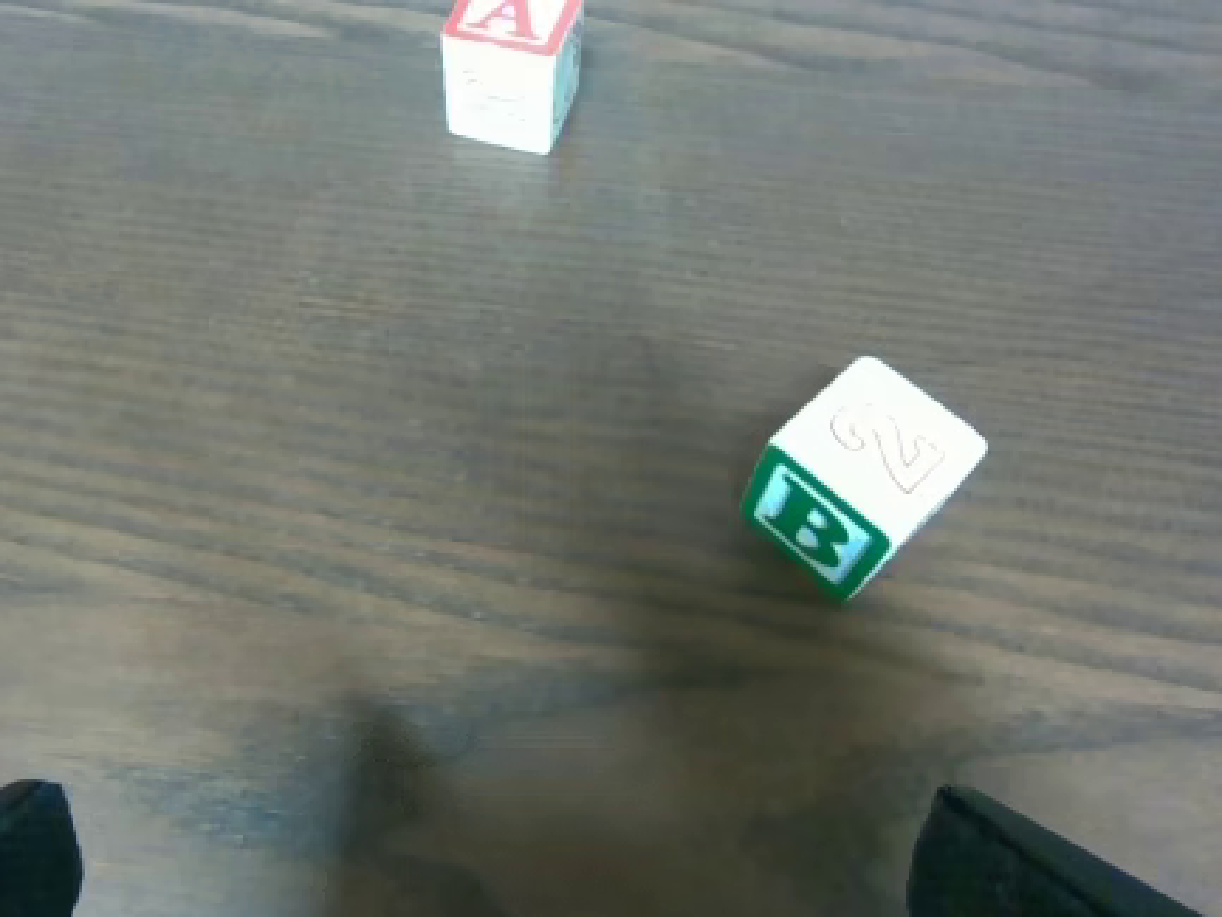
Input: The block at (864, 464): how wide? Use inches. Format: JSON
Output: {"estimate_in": 1.6}
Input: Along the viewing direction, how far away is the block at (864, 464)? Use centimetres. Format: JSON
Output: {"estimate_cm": 17.1}
